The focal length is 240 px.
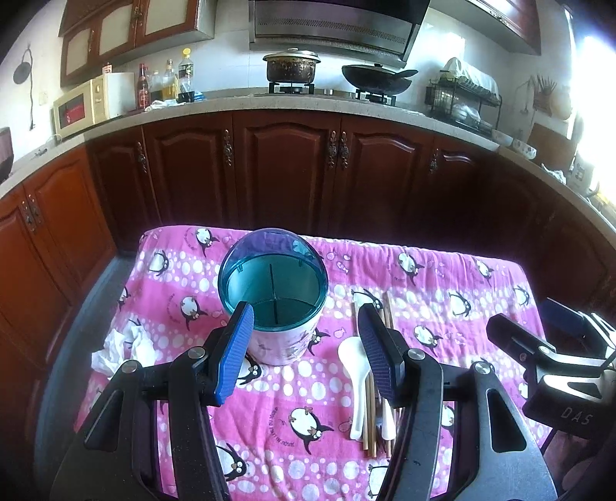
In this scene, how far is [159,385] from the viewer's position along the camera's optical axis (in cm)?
6.4

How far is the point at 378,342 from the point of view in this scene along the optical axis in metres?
0.091

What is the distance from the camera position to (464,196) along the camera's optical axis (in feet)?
3.138

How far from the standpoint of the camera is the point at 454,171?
2.893 ft

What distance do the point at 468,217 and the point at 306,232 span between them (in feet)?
2.844

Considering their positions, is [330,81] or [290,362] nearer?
[290,362]

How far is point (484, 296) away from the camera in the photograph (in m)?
0.378

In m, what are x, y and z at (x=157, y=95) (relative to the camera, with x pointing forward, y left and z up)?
(0.838, 0.747, 0.794)

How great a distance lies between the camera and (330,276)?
40.7cm

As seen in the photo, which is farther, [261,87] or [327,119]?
[261,87]

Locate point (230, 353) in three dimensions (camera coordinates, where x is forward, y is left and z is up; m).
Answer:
(0.086, 0.029, -0.040)

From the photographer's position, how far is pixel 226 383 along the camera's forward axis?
7.5 centimetres

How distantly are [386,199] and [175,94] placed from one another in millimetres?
1112

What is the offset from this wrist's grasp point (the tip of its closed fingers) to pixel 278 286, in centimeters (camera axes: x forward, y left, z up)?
(16.5, 3.3, -0.8)

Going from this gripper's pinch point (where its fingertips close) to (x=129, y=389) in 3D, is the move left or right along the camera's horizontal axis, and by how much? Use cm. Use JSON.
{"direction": "left", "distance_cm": 6.1}

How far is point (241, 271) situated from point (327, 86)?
4.255 feet

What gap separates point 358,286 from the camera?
1.320 ft

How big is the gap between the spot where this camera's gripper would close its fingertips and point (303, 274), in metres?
0.161

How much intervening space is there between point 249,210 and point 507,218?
118.3cm

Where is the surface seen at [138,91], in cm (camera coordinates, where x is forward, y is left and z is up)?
(78.8, 86.3, 83.2)

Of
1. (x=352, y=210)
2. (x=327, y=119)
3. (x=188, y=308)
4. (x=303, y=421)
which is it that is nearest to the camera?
(x=303, y=421)

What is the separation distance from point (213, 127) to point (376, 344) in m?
0.912

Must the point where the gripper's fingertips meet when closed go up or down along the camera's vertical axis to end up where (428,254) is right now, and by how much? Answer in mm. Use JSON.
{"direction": "up", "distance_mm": 29}

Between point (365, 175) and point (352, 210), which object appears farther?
point (352, 210)

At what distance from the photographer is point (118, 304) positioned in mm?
353

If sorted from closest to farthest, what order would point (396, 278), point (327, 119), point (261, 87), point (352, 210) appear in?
1. point (396, 278)
2. point (327, 119)
3. point (352, 210)
4. point (261, 87)

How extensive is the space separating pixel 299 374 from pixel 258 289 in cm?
12.7
